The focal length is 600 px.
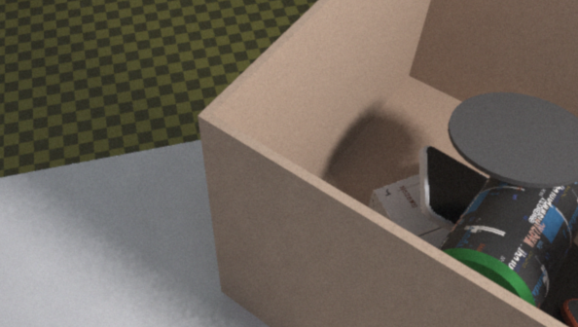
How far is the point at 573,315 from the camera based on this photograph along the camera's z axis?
1.374 feet

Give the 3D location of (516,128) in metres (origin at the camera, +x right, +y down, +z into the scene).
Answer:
(0.157, -0.024, 0.433)

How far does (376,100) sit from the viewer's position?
56.2 cm

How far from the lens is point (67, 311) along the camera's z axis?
18.24 inches

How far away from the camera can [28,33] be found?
5.467 feet

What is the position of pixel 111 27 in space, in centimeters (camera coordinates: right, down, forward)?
(-50.9, -38.9, 169.0)

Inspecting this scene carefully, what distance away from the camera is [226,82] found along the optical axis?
1583 mm

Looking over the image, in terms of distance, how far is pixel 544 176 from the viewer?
398 millimetres

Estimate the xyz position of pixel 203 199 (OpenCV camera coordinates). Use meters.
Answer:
(-0.076, 0.032, 0.529)

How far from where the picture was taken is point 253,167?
0.302 meters

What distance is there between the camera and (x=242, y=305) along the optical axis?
46.9cm

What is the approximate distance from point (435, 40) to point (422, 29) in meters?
0.015

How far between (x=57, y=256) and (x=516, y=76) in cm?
42.5

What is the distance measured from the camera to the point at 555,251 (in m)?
0.374
